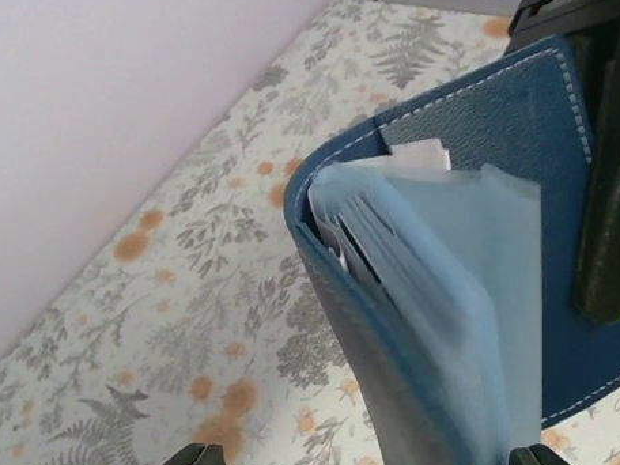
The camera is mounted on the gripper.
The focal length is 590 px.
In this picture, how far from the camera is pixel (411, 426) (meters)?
About 0.103 meters.

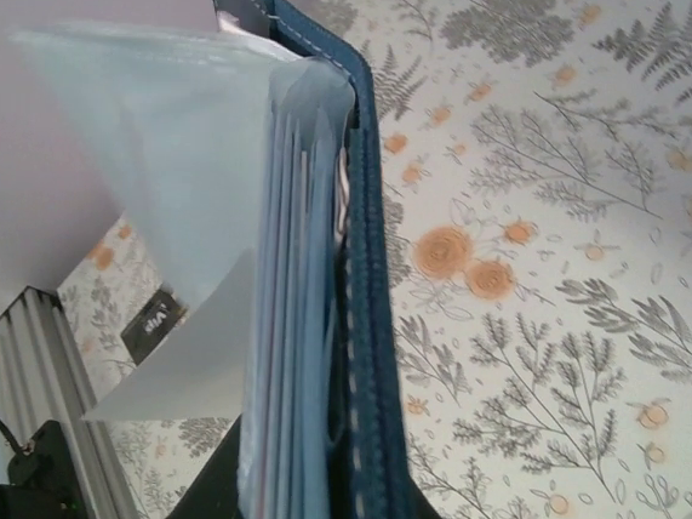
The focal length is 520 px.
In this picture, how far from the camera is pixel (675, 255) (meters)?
About 0.317 meters.

